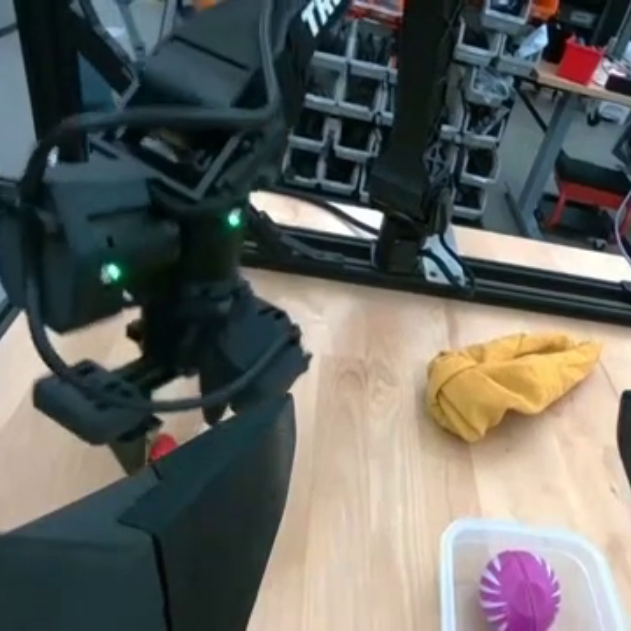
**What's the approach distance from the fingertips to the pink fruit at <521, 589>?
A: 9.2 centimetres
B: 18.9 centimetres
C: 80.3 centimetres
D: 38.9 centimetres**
B

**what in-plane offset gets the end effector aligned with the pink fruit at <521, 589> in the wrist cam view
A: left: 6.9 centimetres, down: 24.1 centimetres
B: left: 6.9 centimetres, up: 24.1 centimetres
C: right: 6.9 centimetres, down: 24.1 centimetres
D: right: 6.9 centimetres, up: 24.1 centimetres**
C

